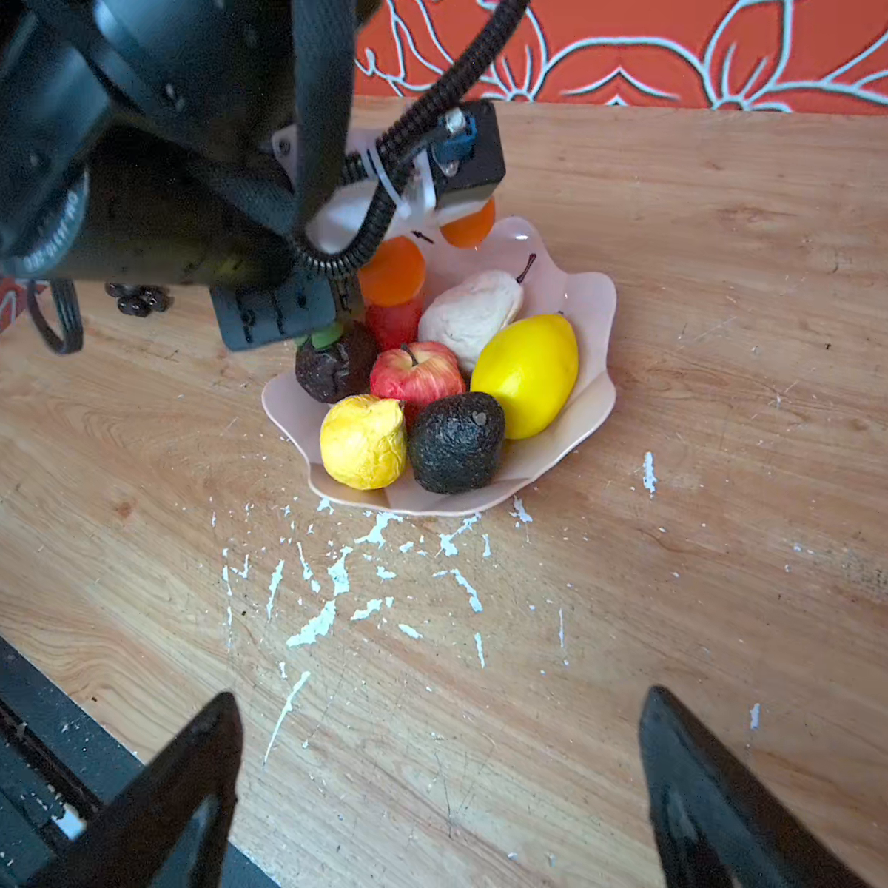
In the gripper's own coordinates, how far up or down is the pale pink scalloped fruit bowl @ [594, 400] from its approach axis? Go 1.5 inches down.
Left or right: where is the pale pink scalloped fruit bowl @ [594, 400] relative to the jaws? I'd say right.
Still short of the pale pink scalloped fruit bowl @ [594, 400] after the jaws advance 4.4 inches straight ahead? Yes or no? yes
